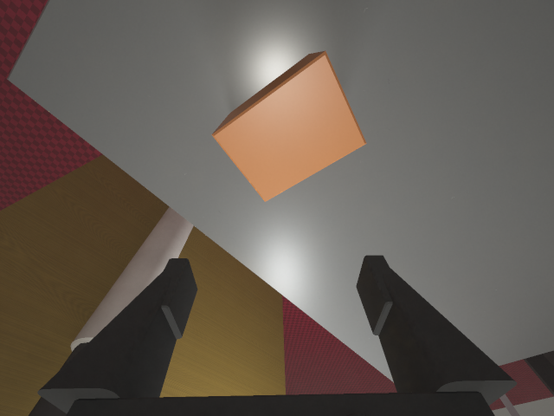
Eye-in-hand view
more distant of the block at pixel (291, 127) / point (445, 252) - Point (445, 252).
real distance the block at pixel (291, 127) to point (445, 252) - 10.9 inches.
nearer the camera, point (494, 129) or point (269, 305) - Point (494, 129).
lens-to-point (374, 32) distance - 6.7 inches.
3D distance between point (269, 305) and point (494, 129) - 33.7 inches.
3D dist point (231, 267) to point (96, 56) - 29.4 inches.
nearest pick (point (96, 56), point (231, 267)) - Point (96, 56).
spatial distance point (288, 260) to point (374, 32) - 9.5 inches.
